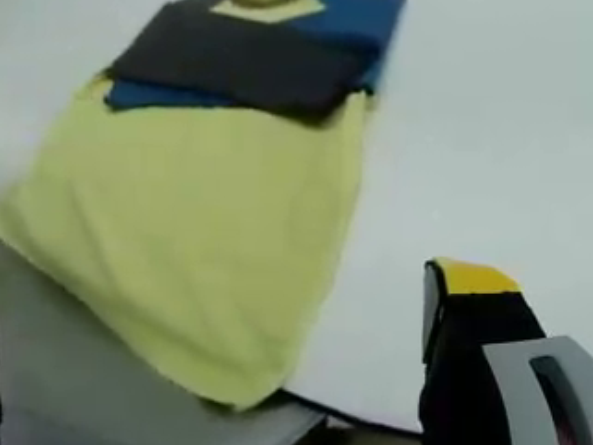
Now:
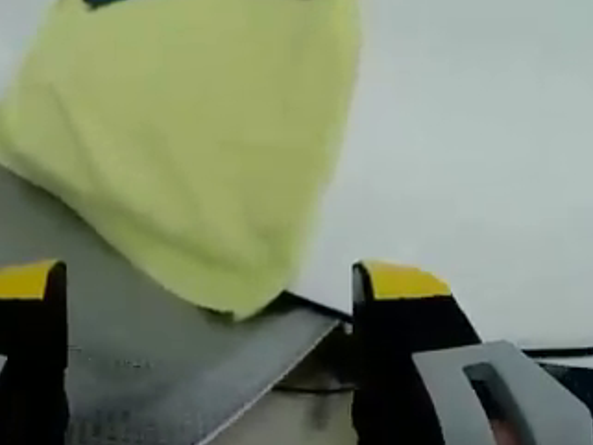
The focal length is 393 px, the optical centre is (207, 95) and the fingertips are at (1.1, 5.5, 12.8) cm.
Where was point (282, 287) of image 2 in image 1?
[278, 384]
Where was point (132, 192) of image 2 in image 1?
[142, 293]
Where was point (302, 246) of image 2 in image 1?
[297, 351]
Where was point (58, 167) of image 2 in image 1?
[70, 261]
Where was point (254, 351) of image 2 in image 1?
[247, 440]
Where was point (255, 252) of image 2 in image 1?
[254, 354]
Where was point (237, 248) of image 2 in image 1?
[237, 349]
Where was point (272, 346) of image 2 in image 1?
[264, 436]
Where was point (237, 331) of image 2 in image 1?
[234, 423]
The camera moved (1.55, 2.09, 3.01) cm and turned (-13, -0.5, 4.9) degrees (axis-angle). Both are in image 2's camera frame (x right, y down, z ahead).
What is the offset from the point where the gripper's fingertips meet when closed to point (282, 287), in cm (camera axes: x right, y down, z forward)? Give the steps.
In image 1: (278, 384)
Lens distortion: too large to triangulate
Estimated depth ~ 16.9 cm
Right of the camera ~ 3.6 cm
Down from the camera ~ 9.2 cm
Offset = (right, down, depth) - fingertips = (3.6, 9.2, 16.9) - (1.1, 5.5, 12.8) = (2.5, 3.7, 4.1) cm
Between the fingers? no
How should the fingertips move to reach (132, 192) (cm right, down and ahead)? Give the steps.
In image 1: (142, 293)
Lens distortion: significant, but it mostly cancels in the depth
Corrected for the turn = (142, 293) rotated by (13, 0.5, -4.9) degrees = (163, 195)
Disparity in x = 163 - 132 = 31 px
Pixels from centre = 163 - 207 = -44 px
Depth = (focal length * move right - pixels from centre * move ahead) / disparity = (393 * 1.55 - (-44) * 3.01) / 31 = (609.15 - (-132.44)) / 31 = 741.59 / 31 = 23.9 cm
Right of the camera ~ -4.7 cm
Down from the camera ~ 6.2 cm
Offset = (right, down, depth) - fingertips = (-4.7, 6.2, 23.9) - (1.1, 5.5, 12.8) = (-5.8, 0.7, 11.1) cm
Between the fingers? no
